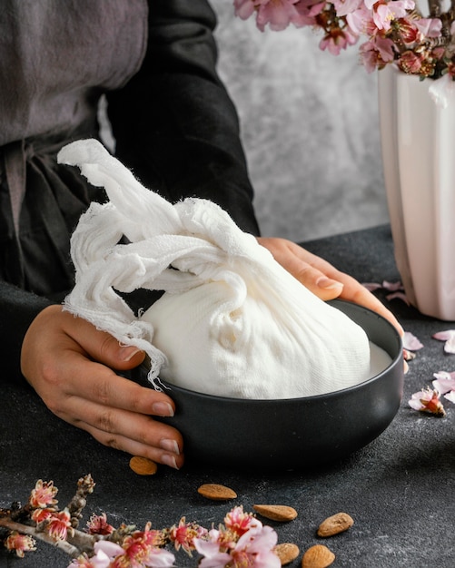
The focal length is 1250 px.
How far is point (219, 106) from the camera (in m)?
1.191
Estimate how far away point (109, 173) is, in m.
0.825
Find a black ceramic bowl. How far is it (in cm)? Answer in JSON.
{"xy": [293, 416], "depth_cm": 76.8}
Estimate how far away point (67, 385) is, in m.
0.861
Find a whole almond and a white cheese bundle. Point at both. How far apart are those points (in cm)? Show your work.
Whole almond: at (276, 512), depth ≈ 77.1 cm
White cheese bundle: at (202, 295), depth ≈ 80.7 cm
Gap in the image plane ≈ 14.1 cm
Depth gap = 80.7 - 77.1 = 3.6 cm
Straight-line distance = √(gap in the image plane² + depth gap²) = √(14.1² + 3.6²) = 14.6 cm
